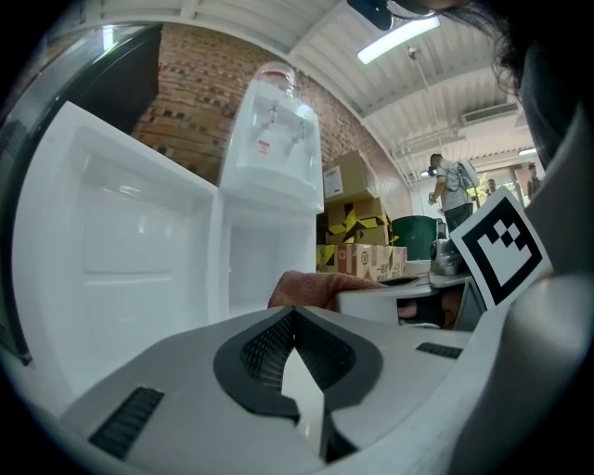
Distance of pixel column 383, row 242 from camera < 1000 mm? Format: JSON

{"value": true}

Distance of pixel column 331, row 361 from camera < 100 mm? Format: JSON

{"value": true}

Distance of pixel column 261, row 222 from camera < 1000 mm? Format: JSON

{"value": true}

Distance of pixel column 366, row 153 from camera < 900 mm? Format: JSON

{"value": false}

Distance of pixel column 188, row 198 from camera < 500 mm? Format: JSON

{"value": true}

Distance of pixel column 406, row 228 from camera < 3000 mm? Format: JSON

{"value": true}

How far is pixel column 366, row 153 to pixel column 406, row 228, in mm? Format: JSON

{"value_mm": 1265}

